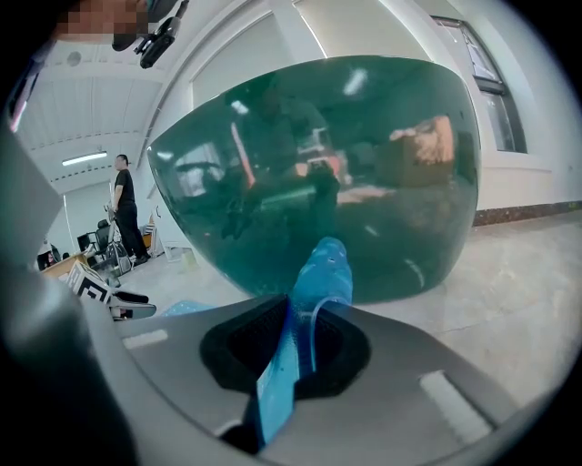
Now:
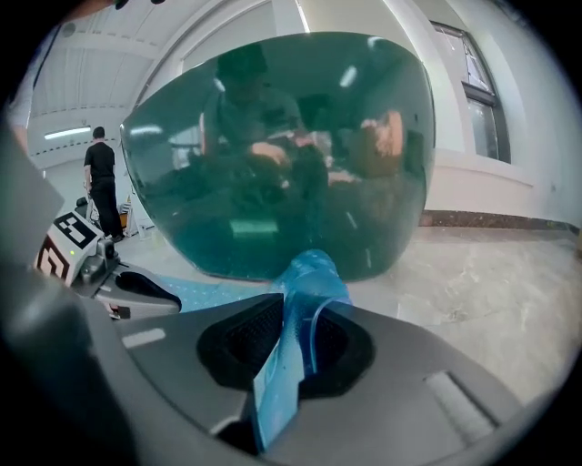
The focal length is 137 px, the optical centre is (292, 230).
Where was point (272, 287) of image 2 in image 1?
hidden
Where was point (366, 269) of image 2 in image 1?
[429, 282]
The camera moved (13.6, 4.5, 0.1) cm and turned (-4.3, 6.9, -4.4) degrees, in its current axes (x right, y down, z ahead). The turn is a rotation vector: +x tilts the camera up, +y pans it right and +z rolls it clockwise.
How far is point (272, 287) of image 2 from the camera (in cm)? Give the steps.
Same point in image 1: hidden, so can't triangulate
Estimated depth ≈ 35.6 cm
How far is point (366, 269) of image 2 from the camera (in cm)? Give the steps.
Same point in image 1: (429, 282)
Lens distortion: too large to triangulate
Estimated depth ≈ 31.4 cm
